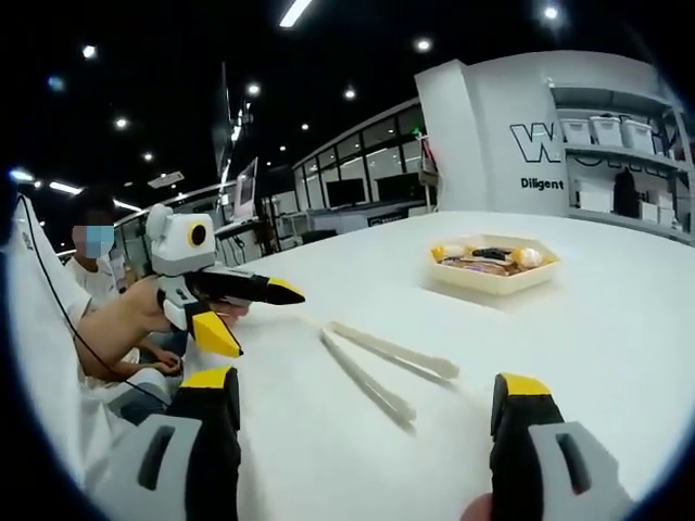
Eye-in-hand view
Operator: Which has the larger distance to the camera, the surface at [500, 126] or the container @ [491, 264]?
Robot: the surface at [500, 126]
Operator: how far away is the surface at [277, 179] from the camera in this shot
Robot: 2.50m
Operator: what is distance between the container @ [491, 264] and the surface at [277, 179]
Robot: 2.77m
